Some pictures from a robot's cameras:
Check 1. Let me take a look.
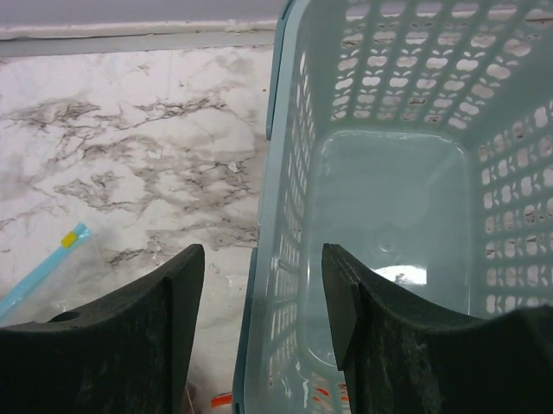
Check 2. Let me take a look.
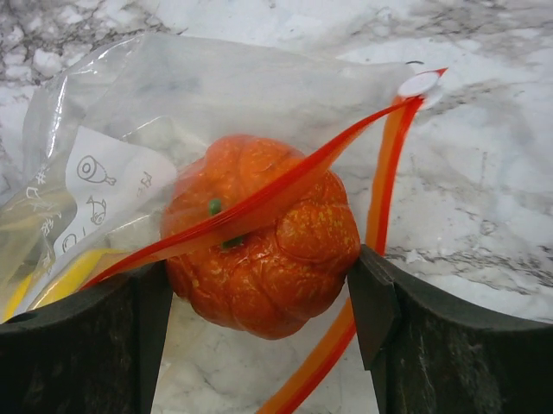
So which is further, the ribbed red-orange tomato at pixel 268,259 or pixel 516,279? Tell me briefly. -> Pixel 516,279, it's more distant.
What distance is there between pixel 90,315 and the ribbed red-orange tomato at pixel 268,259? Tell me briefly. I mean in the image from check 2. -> About 2.1 in, straight-line.
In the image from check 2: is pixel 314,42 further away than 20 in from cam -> No
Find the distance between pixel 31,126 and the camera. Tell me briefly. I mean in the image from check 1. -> 14.9 in.
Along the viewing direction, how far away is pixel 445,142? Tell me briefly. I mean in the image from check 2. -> Roughly 8.0 in.
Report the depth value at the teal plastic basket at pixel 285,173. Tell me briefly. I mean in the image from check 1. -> The camera is 7.2 in from the teal plastic basket at pixel 285,173.
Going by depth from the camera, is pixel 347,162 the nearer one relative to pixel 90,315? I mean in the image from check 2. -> No
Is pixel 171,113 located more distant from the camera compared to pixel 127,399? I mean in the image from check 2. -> Yes
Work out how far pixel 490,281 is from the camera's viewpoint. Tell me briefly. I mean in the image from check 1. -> 11.7 in, roughly.
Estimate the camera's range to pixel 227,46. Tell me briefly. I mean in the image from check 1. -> It's 15.2 in away.
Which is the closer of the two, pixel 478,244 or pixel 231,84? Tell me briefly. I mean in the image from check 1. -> The nearer one is pixel 478,244.
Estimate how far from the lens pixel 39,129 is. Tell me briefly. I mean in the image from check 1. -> It's about 14.8 in away.
